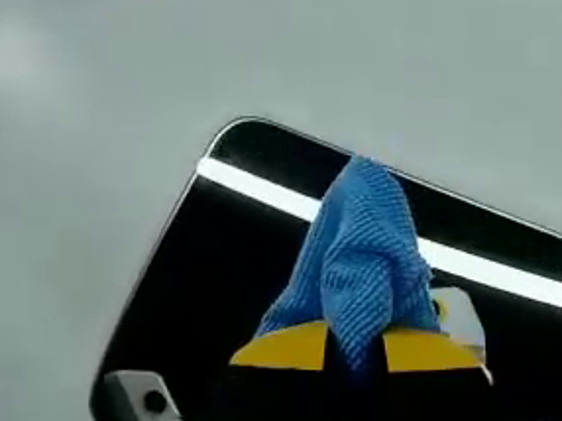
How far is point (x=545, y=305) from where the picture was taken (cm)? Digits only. 11.5
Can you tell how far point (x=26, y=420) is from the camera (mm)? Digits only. 174
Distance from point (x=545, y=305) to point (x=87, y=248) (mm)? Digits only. 192
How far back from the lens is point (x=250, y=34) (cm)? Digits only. 18.8
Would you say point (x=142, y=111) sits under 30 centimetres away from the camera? Yes.
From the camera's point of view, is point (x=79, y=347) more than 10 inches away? No.
